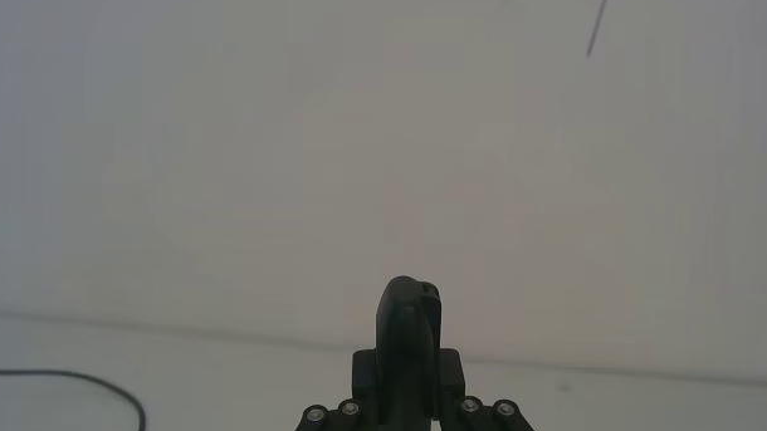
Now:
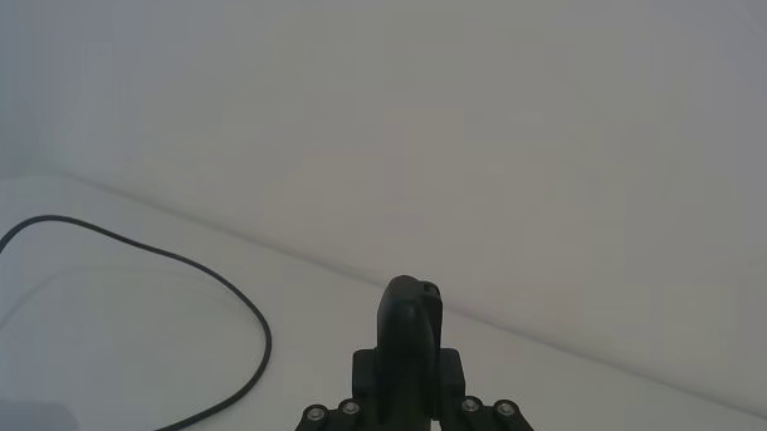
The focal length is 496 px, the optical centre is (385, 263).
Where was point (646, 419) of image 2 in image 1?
[480, 375]
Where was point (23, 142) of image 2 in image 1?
out of view
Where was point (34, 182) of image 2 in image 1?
out of view
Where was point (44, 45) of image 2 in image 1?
out of view
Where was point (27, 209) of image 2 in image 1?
out of view
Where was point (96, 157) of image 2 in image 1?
out of view
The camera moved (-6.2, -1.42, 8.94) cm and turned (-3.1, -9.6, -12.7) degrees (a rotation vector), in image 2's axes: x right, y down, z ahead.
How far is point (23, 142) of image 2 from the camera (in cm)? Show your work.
Match in image 1: out of view, so can't triangulate
Depth ≈ 71.3 cm
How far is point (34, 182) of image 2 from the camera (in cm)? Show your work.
Match in image 1: out of view, so can't triangulate
Depth ≈ 63.0 cm
